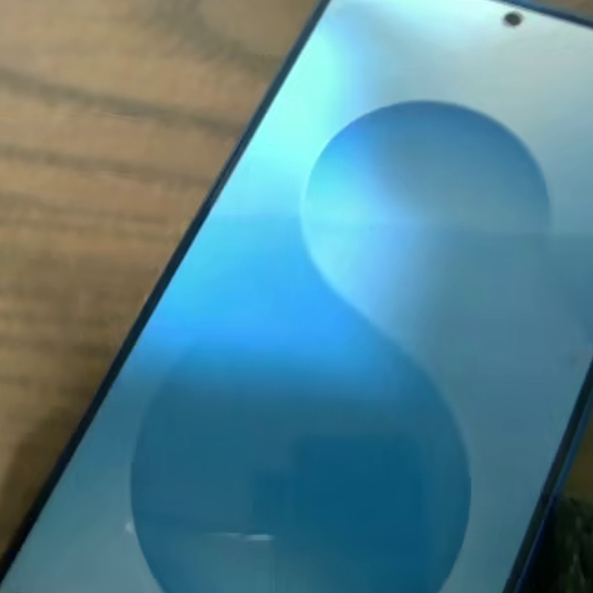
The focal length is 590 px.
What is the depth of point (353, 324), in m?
0.101
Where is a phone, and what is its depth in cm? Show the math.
Location: (295, 499)
Opposite edges: (158, 283), (575, 446)
Size in pixels = sqrt((575 - 158)^2 + (446 - 283)^2) = 448 px
Actual size: about 7.5 cm
Depth = focal length * actual size / size in pixels = 590 * 7.5 / 448 = 9.9 cm
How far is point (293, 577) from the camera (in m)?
0.092
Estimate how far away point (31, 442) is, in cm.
10.9
